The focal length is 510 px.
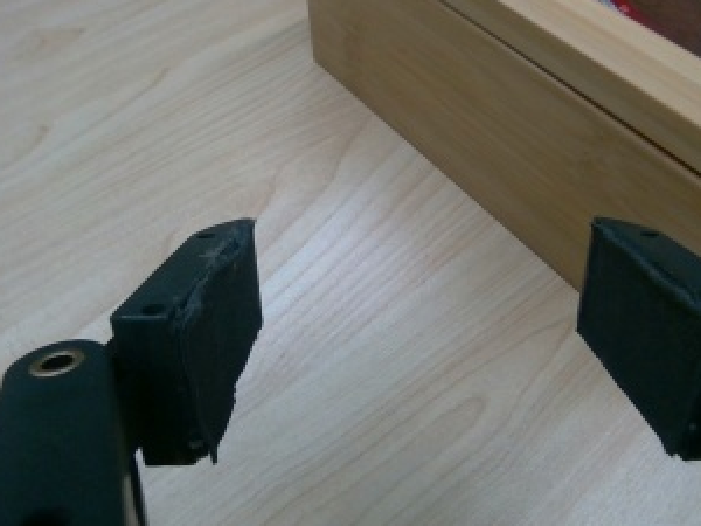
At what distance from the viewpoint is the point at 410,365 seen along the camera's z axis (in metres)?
0.182

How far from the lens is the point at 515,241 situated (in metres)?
0.207

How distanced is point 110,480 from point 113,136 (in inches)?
9.03

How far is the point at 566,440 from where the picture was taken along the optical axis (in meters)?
0.166

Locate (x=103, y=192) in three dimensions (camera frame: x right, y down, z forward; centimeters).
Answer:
(-10.8, -3.1, 23.1)

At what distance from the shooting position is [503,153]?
0.613ft

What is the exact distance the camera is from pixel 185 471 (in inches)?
6.61

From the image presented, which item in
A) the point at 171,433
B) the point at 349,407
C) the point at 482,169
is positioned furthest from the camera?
the point at 482,169

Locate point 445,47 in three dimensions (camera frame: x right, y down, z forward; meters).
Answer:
(0.035, -0.078, 0.182)

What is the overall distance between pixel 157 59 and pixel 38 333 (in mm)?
158

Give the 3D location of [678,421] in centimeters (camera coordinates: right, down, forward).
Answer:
(5.0, 2.4, 7.3)

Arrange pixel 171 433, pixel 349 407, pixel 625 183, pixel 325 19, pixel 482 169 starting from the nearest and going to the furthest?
pixel 171 433
pixel 625 183
pixel 349 407
pixel 482 169
pixel 325 19

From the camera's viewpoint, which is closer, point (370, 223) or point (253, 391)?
point (253, 391)

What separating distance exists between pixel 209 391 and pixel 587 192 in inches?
5.37

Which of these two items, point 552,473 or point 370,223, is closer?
point 552,473

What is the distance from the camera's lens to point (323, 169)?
0.762 ft

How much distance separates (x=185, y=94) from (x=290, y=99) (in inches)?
2.10

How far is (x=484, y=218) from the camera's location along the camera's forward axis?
0.214 metres

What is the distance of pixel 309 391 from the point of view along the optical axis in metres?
0.179

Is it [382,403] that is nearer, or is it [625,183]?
[625,183]

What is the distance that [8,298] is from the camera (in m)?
0.205

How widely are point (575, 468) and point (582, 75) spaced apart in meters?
0.124

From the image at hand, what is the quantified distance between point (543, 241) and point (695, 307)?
129 mm
